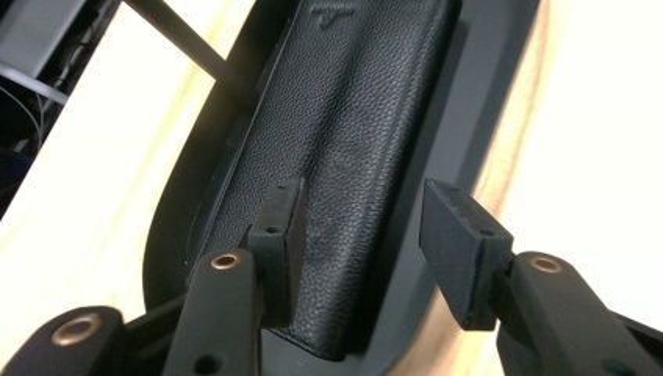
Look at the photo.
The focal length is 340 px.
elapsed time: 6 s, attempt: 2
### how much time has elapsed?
6 s have elapsed.

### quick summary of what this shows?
A robot gripper with its jaws open is over a black leather wallet-like item lying in a dark tray on a light wooden surface.

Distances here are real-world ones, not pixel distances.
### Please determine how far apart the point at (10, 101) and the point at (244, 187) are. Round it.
169 cm.

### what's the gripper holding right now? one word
Nothing

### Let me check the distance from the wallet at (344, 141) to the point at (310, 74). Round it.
5 cm.

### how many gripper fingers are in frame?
There are two gripper fingers in frame.

